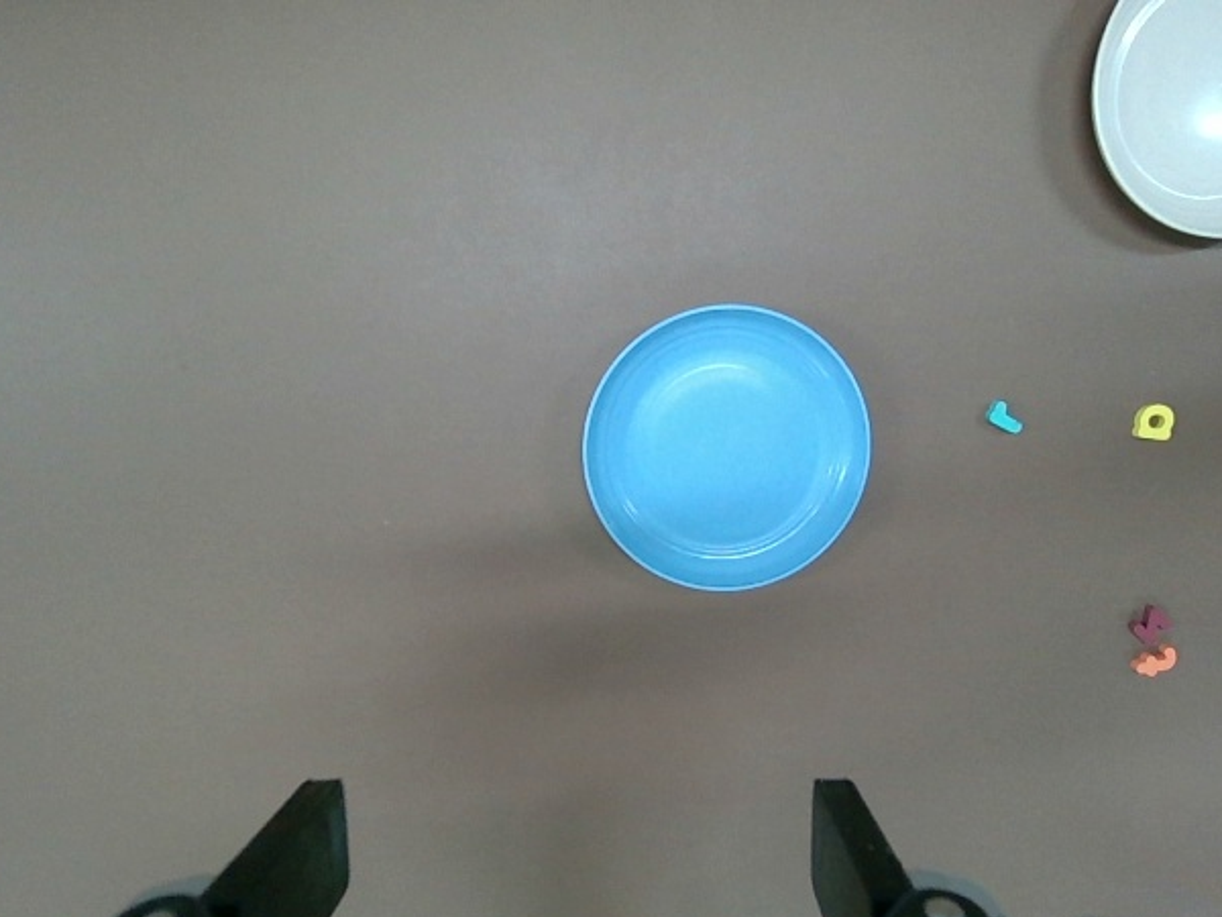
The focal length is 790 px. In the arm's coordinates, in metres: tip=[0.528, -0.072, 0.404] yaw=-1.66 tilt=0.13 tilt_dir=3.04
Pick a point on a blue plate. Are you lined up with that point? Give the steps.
Blue plate: at (726, 449)
Spot straight below the gripper: (617, 462)
Gap right in the image ≈ 0.077 m
Gap up in the image ≈ 0.007 m
Image right, in the arm's axes = (cos(yaw), sin(yaw)) = (cos(-1.66), sin(-1.66)) = (-0.089, -0.996)
Image up, in the arm's axes = (-sin(yaw), cos(yaw)) = (0.996, -0.089)
Move = gap right × image right + gap up × image up = 0.077 × (-0.089, -0.996) + 0.007 × (0.996, -0.089) = (0.000, -0.077) m
New position = tip + move = (0.528, -0.072) + (0.000, -0.077) = (0.528, -0.149) m
Length of the move = √(0.000² + (-0.077)²) = 0.077 m
Lined up (within 0.02 m)? 0.077 ≥ 0.02, so no
